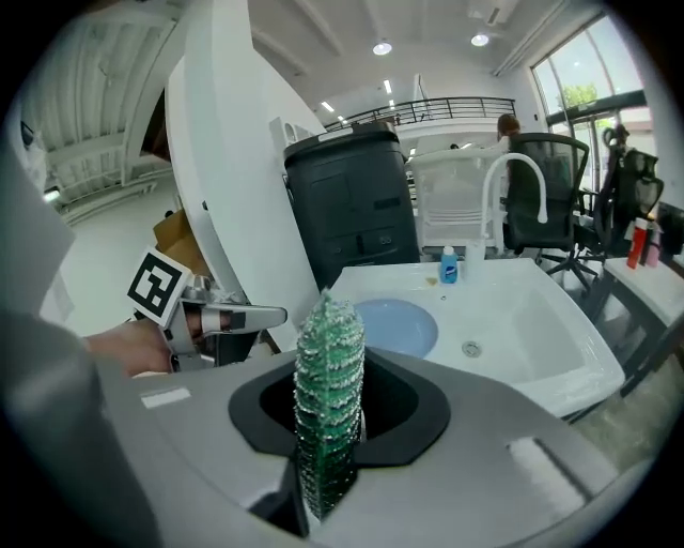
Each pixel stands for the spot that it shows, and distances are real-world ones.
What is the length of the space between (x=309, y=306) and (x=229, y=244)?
0.431 metres

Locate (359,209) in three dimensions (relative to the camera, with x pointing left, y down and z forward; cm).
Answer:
(-6.9, -24.3, 65.7)

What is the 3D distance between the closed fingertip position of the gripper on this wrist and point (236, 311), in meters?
0.122

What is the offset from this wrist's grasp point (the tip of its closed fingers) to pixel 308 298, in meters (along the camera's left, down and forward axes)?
(0.154, 0.091, 0.622)

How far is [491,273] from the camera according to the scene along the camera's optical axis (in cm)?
39.8

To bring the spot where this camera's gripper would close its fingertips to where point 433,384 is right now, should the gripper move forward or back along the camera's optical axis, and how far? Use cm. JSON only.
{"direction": "back", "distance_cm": 5.2}

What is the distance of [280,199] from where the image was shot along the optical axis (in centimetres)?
58.7

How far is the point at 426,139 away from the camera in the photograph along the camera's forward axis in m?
3.919

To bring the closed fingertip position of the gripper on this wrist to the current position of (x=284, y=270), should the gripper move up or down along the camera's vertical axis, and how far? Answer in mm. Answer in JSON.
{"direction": "up", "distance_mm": 40}

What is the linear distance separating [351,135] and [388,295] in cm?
58.8

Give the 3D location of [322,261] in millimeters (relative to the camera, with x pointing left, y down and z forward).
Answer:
(101, -26, 773)

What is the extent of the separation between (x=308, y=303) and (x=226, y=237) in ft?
1.449

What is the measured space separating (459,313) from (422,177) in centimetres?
66.0

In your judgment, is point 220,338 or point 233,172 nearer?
point 220,338

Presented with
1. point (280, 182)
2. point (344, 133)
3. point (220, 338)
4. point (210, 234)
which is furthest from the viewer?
point (210, 234)

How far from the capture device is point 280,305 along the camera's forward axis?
0.578m

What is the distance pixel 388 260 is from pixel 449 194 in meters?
0.480

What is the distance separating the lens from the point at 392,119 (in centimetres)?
405.3

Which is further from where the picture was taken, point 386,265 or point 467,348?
point 386,265

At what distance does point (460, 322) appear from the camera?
13.54 inches

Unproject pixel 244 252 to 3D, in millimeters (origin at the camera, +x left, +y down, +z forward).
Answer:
(351, -53, 520)

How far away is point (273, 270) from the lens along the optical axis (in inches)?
22.10

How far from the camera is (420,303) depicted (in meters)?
0.460

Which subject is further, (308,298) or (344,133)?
(308,298)

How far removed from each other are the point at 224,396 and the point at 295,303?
630 millimetres

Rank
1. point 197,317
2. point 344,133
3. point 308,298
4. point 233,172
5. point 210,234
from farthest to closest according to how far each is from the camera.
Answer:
point 210,234 > point 308,298 > point 344,133 > point 233,172 > point 197,317

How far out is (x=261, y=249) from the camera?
513 millimetres
